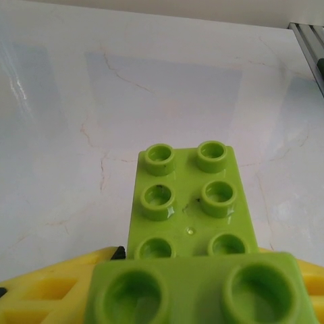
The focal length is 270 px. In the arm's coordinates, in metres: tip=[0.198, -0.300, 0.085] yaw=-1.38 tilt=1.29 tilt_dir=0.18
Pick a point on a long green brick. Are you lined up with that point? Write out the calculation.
Long green brick: at (191, 195)
Spot straight below the gripper: (182, 260)
Error right in the picture ≈ 0.003 m
Error up in the picture ≈ 0.009 m
Picture right, in the arm's axes = (cos(yaw), sin(yaw)) = (cos(-1.38), sin(-1.38)) = (0.190, -0.982)
Picture up, in the arm's axes = (-sin(yaw), cos(yaw)) = (0.982, 0.190)
Move = error right × picture right + error up × picture up = 0.003 × (0.190, -0.982) + 0.009 × (0.982, 0.190) = (0.009, -0.001) m
Target = tip + move = (0.198, -0.300) + (0.009, -0.001) = (0.207, -0.301) m
Distance to move = √(0.009² + (-0.001)²) = 0.009 m
Lined up (within 0.02 m)? 0.009 < 0.02, so yes
